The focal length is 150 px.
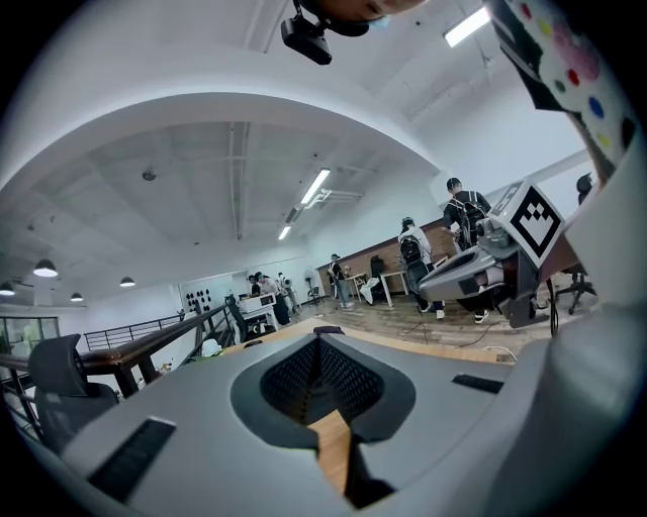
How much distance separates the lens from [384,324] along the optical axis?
7.758 ft

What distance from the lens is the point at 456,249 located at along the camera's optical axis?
7.711 feet

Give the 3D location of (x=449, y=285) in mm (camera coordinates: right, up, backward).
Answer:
(158, -35, -155)

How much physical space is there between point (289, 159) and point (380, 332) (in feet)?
10.524

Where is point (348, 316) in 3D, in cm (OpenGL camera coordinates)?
(60.9, -136.0, -332.4)

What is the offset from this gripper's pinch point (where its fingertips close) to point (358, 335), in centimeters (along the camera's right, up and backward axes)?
(17.2, -33.3, -57.8)

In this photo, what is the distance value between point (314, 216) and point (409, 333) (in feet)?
15.542

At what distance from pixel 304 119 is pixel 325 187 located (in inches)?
126.72

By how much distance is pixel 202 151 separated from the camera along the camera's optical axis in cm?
187.3

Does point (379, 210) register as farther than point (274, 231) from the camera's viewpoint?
No

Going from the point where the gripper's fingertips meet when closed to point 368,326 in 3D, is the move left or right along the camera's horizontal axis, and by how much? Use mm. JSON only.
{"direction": "right", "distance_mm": 825}

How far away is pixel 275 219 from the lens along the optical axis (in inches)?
210.76

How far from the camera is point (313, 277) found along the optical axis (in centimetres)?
622.1

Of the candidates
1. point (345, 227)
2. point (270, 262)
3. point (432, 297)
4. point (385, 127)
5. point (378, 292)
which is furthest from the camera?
point (270, 262)

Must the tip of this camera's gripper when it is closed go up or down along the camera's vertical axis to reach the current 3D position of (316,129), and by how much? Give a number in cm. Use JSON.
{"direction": "up", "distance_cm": 106.0}

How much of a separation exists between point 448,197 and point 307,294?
565.2 centimetres

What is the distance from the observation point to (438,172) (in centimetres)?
207.1

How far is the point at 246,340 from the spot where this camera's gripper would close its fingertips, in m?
2.503

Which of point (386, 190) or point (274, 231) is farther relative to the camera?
point (274, 231)

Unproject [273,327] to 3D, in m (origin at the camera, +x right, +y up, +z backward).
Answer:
(-0.858, -1.256, -2.503)

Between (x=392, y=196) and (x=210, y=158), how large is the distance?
11.831ft

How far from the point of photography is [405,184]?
287.4 centimetres

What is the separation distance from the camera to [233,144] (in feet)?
6.243

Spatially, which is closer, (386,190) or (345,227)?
(386,190)

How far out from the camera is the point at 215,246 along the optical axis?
5.064 meters

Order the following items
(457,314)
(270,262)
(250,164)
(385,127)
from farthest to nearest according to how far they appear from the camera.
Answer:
1. (270,262)
2. (250,164)
3. (457,314)
4. (385,127)

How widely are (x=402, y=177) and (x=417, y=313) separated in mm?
2804
